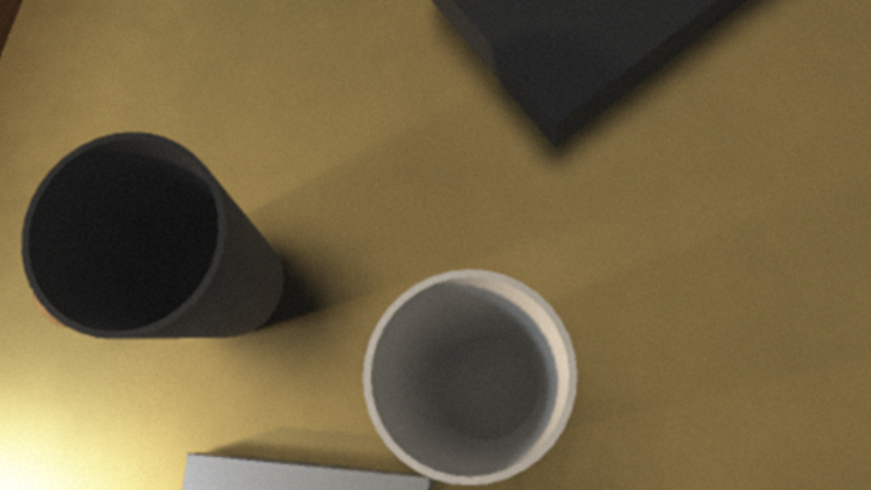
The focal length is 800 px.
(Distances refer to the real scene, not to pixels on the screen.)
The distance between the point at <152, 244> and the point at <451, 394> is 16.6 centimetres.
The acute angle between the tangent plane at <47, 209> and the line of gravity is 7 deg.
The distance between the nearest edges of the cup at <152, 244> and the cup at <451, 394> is 6.6 centimetres.
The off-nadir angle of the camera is 15 deg.
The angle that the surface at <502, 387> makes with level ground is 0 deg.
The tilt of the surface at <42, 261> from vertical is 7 deg.
